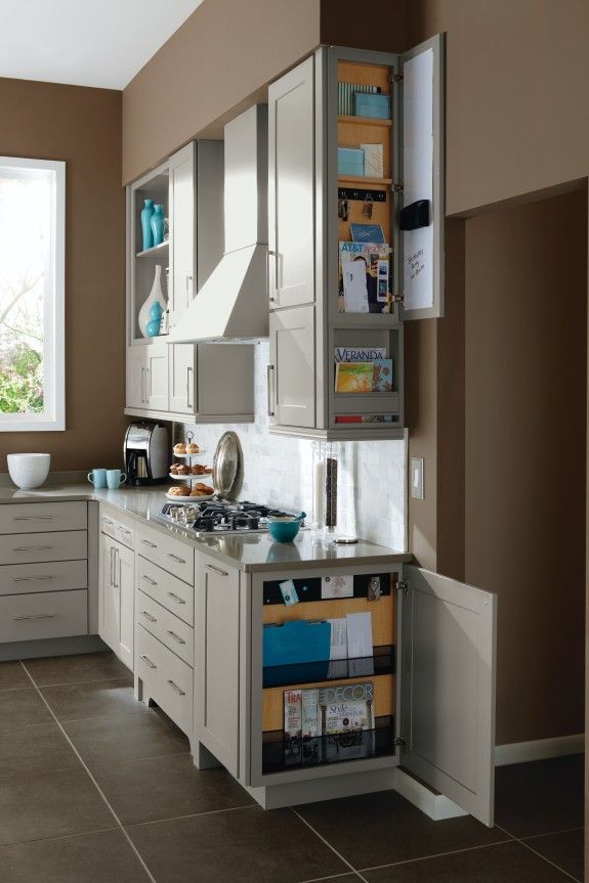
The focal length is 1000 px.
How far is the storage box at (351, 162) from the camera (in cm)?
337.3
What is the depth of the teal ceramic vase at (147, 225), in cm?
559.4
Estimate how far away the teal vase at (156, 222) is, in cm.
549.2
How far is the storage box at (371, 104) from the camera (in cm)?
338.5
